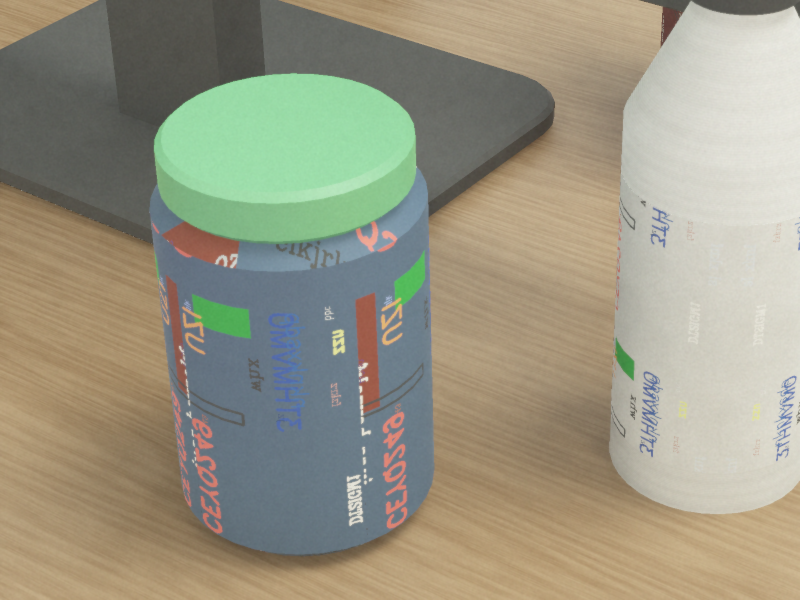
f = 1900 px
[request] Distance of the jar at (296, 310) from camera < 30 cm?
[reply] no
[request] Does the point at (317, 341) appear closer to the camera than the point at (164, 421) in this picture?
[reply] yes
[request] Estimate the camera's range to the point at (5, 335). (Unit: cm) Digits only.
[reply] 62.9
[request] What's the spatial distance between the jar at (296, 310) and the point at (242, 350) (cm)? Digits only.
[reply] 2.0
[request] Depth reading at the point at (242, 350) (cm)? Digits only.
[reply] 48.9
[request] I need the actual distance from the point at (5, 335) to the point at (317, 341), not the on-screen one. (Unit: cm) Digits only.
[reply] 18.0
